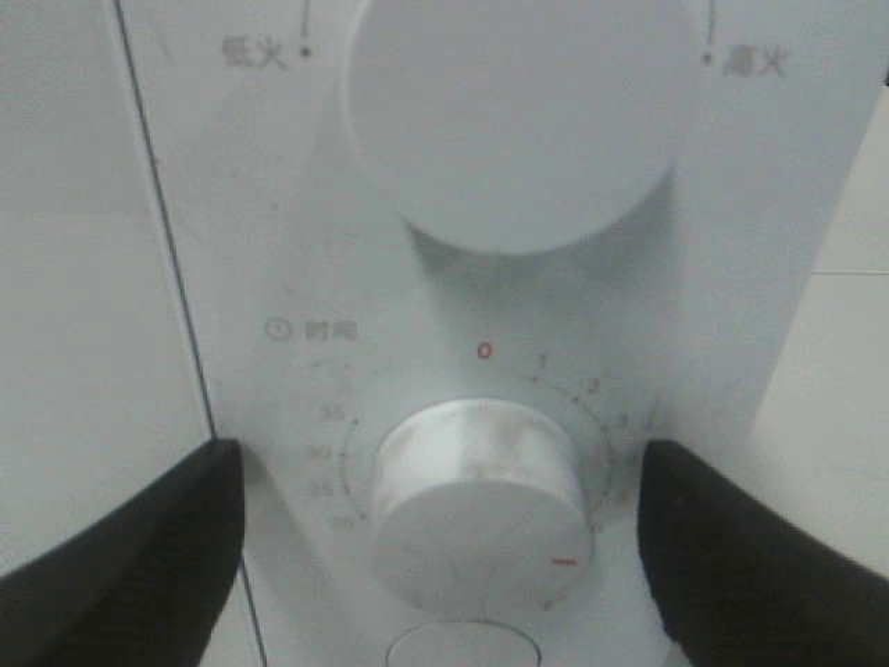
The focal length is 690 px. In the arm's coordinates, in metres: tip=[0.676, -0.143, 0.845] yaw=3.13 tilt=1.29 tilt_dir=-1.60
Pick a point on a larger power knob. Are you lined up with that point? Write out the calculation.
Larger power knob: pixel (521, 117)
Spot straight below the gripper: (444, 487)
Offset right in the image ≈ 0.004 m
Offset up in the image ≈ -0.009 m (measured in the arm's xy plane; from this camera angle, the point appears above the landing spot)
Image right, in the arm's axes = (cos(yaw), sin(yaw)) = (cos(3.13), sin(3.13)) = (-1.000, 0.012)
Image up, in the arm's axes = (-sin(yaw), cos(yaw)) = (-0.012, -1.000)
Move = offset right × image right + offset up × image up = 0.004 × (-1.000, 0.012) + (-0.009) × (-0.012, -1.000) = (-0.004, 0.009) m
Goal = tip + move = (0.676, -0.143) + (-0.004, 0.009) = (0.672, -0.134) m
Length of the move = √((-0.004)² + 0.009²) = 0.010 m
Lined up (within 0.02 m)? 0.010 < 0.02, so yes
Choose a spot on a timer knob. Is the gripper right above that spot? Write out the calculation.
Timer knob: pixel (472, 502)
Spot straight below the gripper: (444, 487)
Offset right in the image ≈ 0.004 m
Offset up in the image ≈ -0.011 m
Image right, in the arm's axes = (cos(yaw), sin(yaw)) = (cos(3.13), sin(3.13)) = (-1.000, 0.012)
Image up, in the arm's axes = (-sin(yaw), cos(yaw)) = (-0.012, -1.000)
Move = offset right × image right + offset up × image up = 0.004 × (-1.000, 0.012) + (-0.011) × (-0.012, -1.000) = (-0.004, 0.011) m
Goal = tip + move = (0.676, -0.143) + (-0.004, 0.011) = (0.672, -0.132) m
Length of the move = √((-0.004)² + 0.011²) = 0.012 m
Lined up (within 0.02 m)? 0.012 < 0.02, so yes
